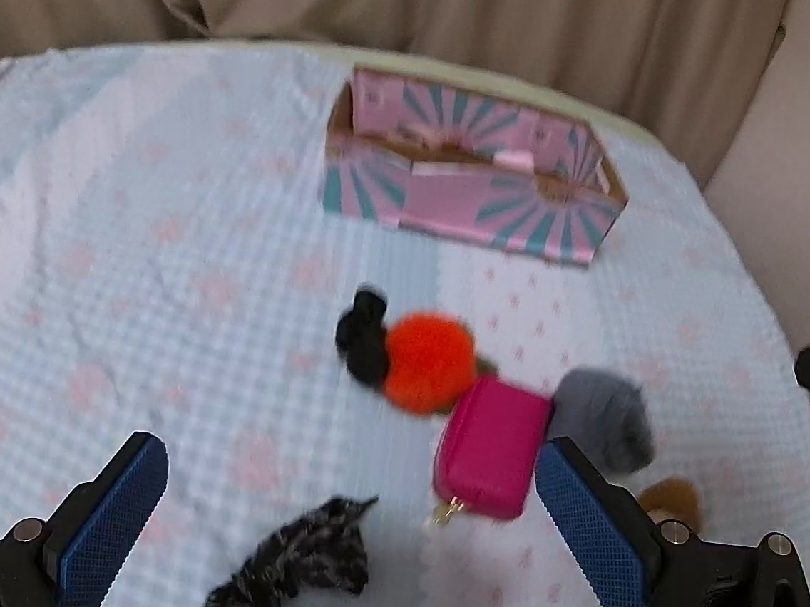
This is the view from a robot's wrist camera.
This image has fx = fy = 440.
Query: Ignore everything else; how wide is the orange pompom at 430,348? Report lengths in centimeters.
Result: Close to 7 cm.
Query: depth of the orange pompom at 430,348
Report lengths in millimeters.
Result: The depth is 312 mm.
